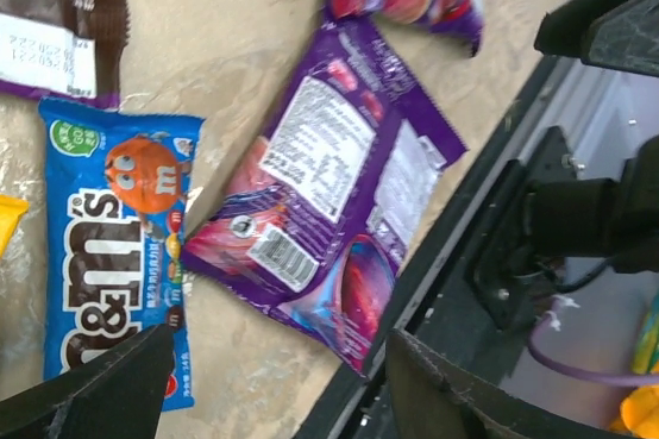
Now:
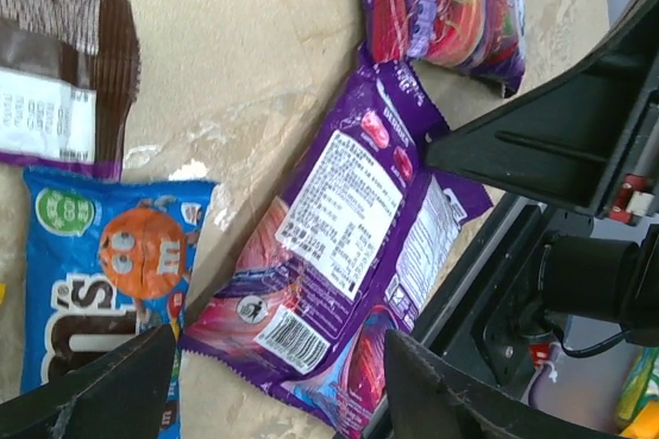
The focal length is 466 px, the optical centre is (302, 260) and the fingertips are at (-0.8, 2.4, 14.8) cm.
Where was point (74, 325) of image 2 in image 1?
[88, 231]
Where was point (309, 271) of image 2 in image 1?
[292, 195]
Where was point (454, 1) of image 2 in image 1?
out of view
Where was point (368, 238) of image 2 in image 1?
[344, 168]
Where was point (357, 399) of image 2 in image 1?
[353, 326]
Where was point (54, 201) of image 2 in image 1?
[65, 129]
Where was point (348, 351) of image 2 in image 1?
[337, 272]
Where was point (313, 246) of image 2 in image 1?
[294, 173]
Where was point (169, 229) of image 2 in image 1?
[164, 156]
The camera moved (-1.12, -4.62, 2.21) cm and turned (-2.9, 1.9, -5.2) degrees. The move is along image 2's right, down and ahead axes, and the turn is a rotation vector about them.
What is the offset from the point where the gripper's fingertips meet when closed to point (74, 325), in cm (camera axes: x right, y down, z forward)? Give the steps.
In image 1: (88, 231)
Lens distortion: small
With the camera's turn undone = (88, 231) rotated by (2.9, -1.9, 5.2) degrees = (72, 186)
Disparity in y = 186 - 325 = -139 px
Pixels from centre = 186 - 260 = -74 px
Depth = (focal length × move down - pixels from centre × move ahead) / disparity = (466 × (-4.62) - (-74) × 2.21) / (-139) = (-2152.92 - (-163.54)) / (-139) = -1989.38 / (-139) = 14.3 cm
Right of the camera = (x - centre x) × depth / focal length = (74 - 302) × 14.3 / 466 = -7.0 cm
Down from the camera = (y - centre y) × depth / focal length = (325 - 260) × 14.3 / 466 = 2.0 cm
Offset = (right, down, depth) - fingertips = (-7.0, 2.0, 14.3) - (-0.8, 2.4, 14.8) = (-6.2, -0.4, -0.5) cm
If I closed now, would that point be between the fingertips? no
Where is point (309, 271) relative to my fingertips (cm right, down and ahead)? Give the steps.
In image 1: (292, 195)
Lens distortion: small
With the camera's turn undone = (292, 195) rotated by (2.9, -1.9, 5.2) degrees = (283, 169)
Disparity in y = 169 - 271 = -102 px
Pixels from centre = 169 - 260 = -91 px
Depth = (focal length × move down - pixels from centre × move ahead) / disparity = (466 × (-4.62) - (-91) × 2.21) / (-102) = (-2152.92 - (-201.11)) / (-102) = -1951.81 / (-102) = 19.1 cm
Right of the camera = (x - centre x) × depth / focal length = (309 - 302) × 19.1 / 466 = 0.3 cm
Down from the camera = (y - centre y) × depth / focal length = (271 - 260) × 19.1 / 466 = 0.5 cm
Offset = (right, down, depth) - fingertips = (0.3, 0.5, 19.1) - (-0.8, 2.4, 14.8) = (1.1, -1.9, 4.3) cm
If I closed now, would that point be between the fingertips? no
